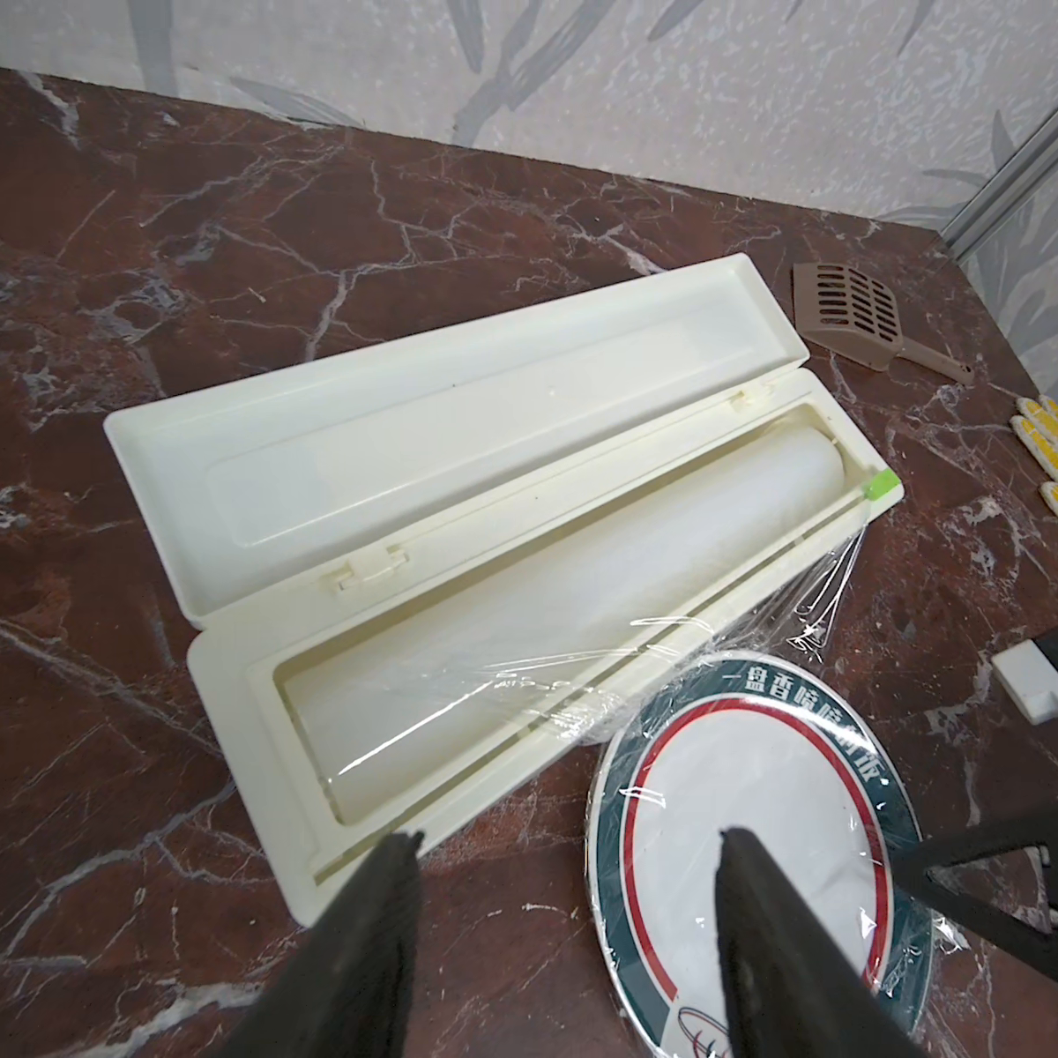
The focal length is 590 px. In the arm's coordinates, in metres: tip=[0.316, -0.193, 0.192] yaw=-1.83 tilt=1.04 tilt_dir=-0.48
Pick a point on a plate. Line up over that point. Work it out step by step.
Plate: pixel (748, 747)
Where the gripper would land: (412, 883)
Error right in the image: about 0.165 m
Error up in the image: about 0.059 m
Image right, in the arm's axes = (cos(yaw), sin(yaw)) = (cos(-1.83), sin(-1.83)) = (-0.256, -0.967)
Image up, in the arm's axes = (-sin(yaw), cos(yaw)) = (0.967, -0.256)
Move = error right * image right + error up * image up = 0.165 * (-0.256, -0.967) + 0.059 * (0.967, -0.256) = (0.015, -0.175) m
New position = tip + move = (0.316, -0.193) + (0.015, -0.175) = (0.331, -0.368) m
Length of the move = sqrt(0.015^2 + (-0.175)^2) = 0.176 m
Lined up before the move (within 0.02 m)? 0.176 >= 0.02, so no
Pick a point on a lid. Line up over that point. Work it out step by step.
Lid: pixel (279, 468)
Where the gripper would land: (412, 883)
Error right in the image: about -0.075 m
Error up in the image: about 0.123 m
Image right, in the arm's axes = (cos(yaw), sin(yaw)) = (cos(-1.83), sin(-1.83)) = (-0.256, -0.967)
Image up, in the arm's axes = (-sin(yaw), cos(yaw)) = (0.967, -0.256)
Move = error right * image right + error up * image up = -0.075 * (-0.256, -0.967) + 0.123 * (0.967, -0.256) = (0.138, 0.041) m
New position = tip + move = (0.316, -0.193) + (0.138, 0.041) = (0.454, -0.152) m
Length of the move = sqrt(0.138^2 + 0.041^2) = 0.144 m
Lined up before the move (within 0.02 m)? 0.144 >= 0.02, so no
